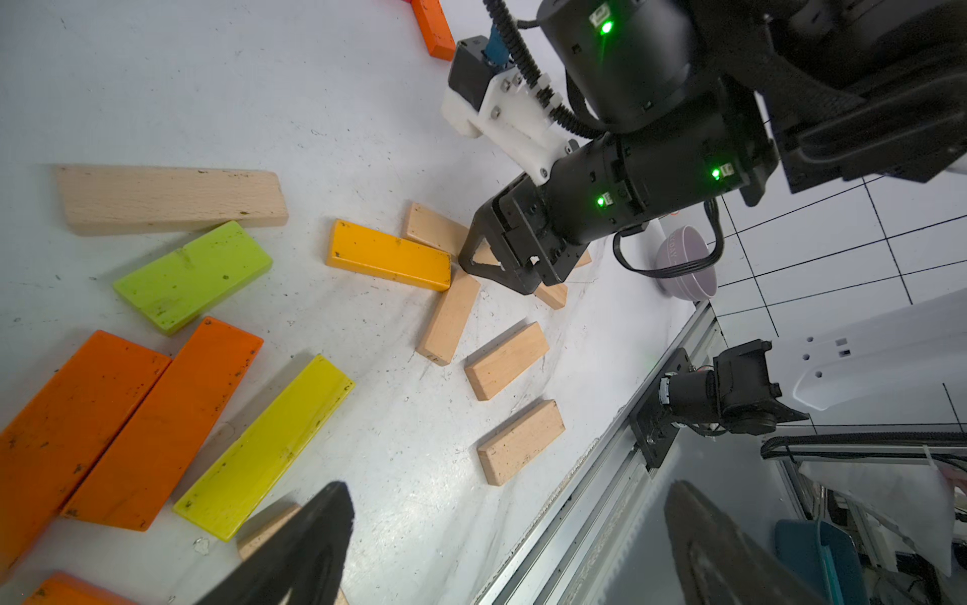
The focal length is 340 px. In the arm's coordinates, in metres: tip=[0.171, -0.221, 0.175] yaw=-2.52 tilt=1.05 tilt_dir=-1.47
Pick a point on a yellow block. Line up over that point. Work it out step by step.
Yellow block: at (262, 450)
Spot straight below the gripper: (332, 471)
Error right in the image ≈ -0.040 m
Error up in the image ≈ 0.011 m
Image right, in the arm's axes = (cos(yaw), sin(yaw)) = (cos(-2.52), sin(-2.52)) = (-0.813, -0.582)
Image up, in the arm's axes = (-sin(yaw), cos(yaw)) = (0.582, -0.813)
Move = error right × image right + error up × image up = -0.040 × (-0.813, -0.582) + 0.011 × (0.582, -0.813) = (0.039, 0.014) m
New position = tip + move = (0.171, -0.221) + (0.039, 0.014) = (0.210, -0.207) m
Distance to move = √(0.039² + 0.014²) = 0.041 m
Lined up before moving (within 0.02 m)? 0.041 ≥ 0.02, so no
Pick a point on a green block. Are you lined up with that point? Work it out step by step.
Green block: at (193, 275)
Spot straight below the gripper: (332, 471)
Error right in the image ≈ -0.088 m
Error up in the image ≈ 0.091 m
Image right, in the arm's axes = (cos(yaw), sin(yaw)) = (cos(-2.52), sin(-2.52)) = (-0.813, -0.582)
Image up, in the arm's axes = (-sin(yaw), cos(yaw)) = (0.582, -0.813)
Move = error right × image right + error up × image up = -0.088 × (-0.813, -0.582) + 0.091 × (0.582, -0.813) = (0.125, -0.023) m
New position = tip + move = (0.171, -0.221) + (0.125, -0.023) = (0.296, -0.244) m
Distance to move = √(0.125² + (-0.023)²) = 0.127 m
Lined up (within 0.02 m)? 0.127 ≥ 0.02, so no
